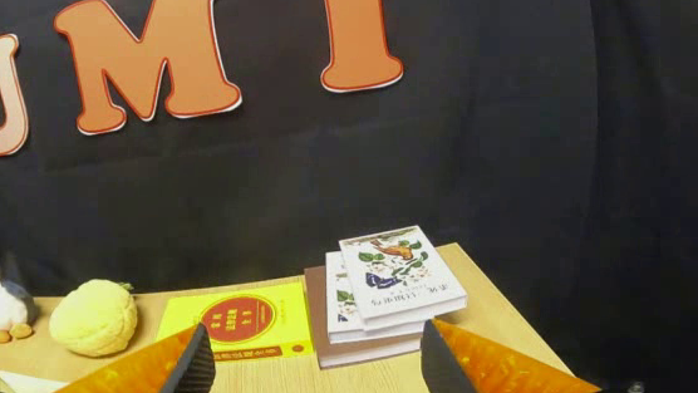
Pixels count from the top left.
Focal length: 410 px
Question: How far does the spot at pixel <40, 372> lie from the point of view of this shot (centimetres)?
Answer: 51.6 cm

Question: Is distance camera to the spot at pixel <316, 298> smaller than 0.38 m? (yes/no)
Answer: no

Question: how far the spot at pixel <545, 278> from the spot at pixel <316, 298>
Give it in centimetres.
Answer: 69.9 cm

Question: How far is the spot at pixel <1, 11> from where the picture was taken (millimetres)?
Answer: 588 mm

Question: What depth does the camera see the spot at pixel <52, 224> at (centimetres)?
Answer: 80.8 cm

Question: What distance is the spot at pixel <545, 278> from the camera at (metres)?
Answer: 1.030 m

